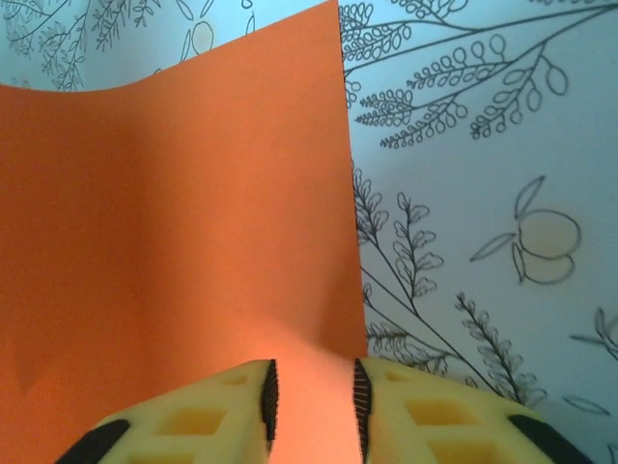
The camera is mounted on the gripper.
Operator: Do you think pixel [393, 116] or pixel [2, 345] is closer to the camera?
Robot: Pixel [393, 116] is in front.
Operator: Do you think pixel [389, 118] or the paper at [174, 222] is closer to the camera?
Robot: Pixel [389, 118] is in front.
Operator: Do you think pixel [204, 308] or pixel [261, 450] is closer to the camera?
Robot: Pixel [261, 450] is in front.
